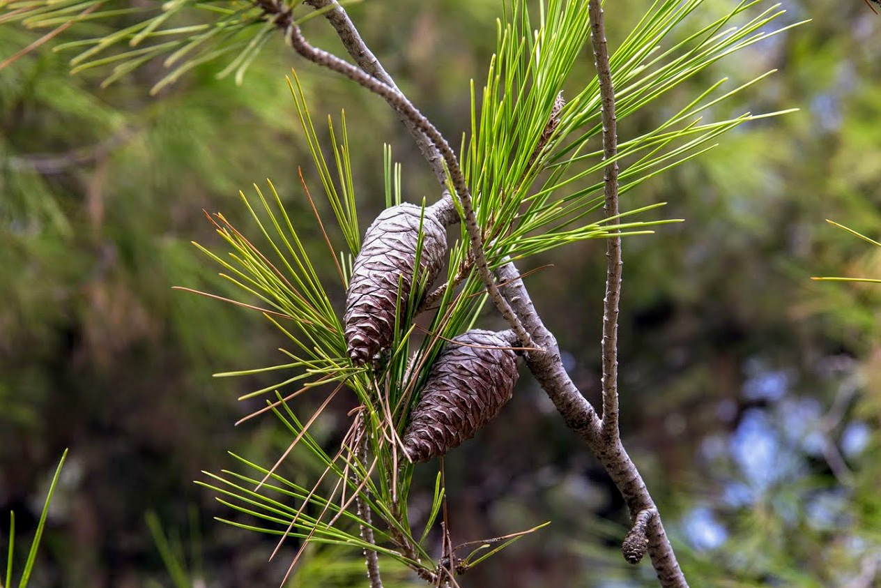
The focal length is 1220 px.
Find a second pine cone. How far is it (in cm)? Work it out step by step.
Location: (461, 393)
Opposite edges: (410, 460), (509, 330)
Size in the image = √((509 - 410)² + (460 - 330)²) = 163 px
Actual size ≈ 7.9 cm
Distance = focal length × actual size / size in the image = 1220 × 7.9 / 163 = 59.1 cm
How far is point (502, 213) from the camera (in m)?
0.580
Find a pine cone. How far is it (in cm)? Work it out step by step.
Location: (385, 276)
Opposite edges: (351, 359), (420, 207)
Size in the image = √((420 - 351)² + (359 - 207)²) = 167 px
Actual size ≈ 7.9 cm
Distance = focal length × actual size / size in the image = 1220 × 7.9 / 167 = 57.7 cm
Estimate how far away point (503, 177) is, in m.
0.580
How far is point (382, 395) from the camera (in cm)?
60.5
